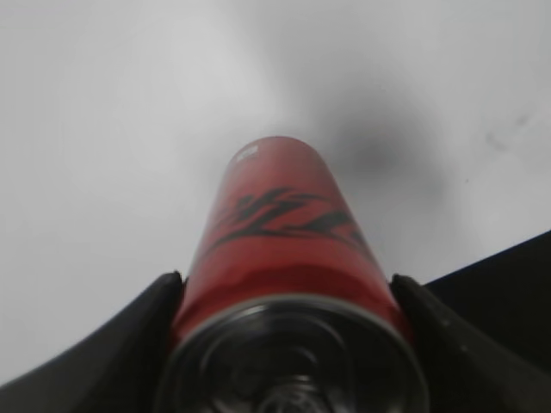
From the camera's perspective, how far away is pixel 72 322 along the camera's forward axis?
11.84 inches

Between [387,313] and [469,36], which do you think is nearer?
[387,313]

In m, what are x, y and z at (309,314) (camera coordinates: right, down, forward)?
(0.006, 0.024, 0.085)

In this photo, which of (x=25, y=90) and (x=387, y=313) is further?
(x=25, y=90)

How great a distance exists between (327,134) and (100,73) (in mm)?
135

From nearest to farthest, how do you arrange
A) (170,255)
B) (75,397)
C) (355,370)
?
(75,397)
(355,370)
(170,255)

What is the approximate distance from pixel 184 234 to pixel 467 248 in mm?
187

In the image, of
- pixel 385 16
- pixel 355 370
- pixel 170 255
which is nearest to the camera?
pixel 355 370

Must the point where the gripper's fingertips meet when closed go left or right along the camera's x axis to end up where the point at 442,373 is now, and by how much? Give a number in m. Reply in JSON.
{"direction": "right", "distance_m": 0.031}

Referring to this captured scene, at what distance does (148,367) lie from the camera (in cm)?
9.1

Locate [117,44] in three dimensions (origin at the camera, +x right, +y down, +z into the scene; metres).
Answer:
(-0.088, -0.083, 0.234)

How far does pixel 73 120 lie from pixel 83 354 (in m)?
0.205

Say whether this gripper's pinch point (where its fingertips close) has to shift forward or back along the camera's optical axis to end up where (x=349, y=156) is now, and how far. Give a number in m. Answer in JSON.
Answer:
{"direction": "forward", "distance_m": 0.139}

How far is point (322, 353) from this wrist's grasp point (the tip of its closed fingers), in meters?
0.035

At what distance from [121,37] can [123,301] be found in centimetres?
17.2

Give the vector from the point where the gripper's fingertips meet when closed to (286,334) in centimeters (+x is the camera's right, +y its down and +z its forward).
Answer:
(-0.1, -0.4, -3.5)

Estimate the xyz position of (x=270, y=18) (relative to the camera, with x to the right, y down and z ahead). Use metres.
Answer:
(-0.004, -0.095, 0.230)

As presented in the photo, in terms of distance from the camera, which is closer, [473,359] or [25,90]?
[473,359]

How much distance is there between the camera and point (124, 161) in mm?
259

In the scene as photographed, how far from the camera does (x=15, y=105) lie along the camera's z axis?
24.7 cm

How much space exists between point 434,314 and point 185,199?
197 millimetres

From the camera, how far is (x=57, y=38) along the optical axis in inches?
9.20

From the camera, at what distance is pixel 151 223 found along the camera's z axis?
27.3 cm

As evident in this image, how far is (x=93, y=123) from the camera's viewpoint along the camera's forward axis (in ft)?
0.822

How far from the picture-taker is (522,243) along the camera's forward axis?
281 mm

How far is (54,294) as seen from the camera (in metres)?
0.293

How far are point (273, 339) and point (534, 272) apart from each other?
27.0 centimetres
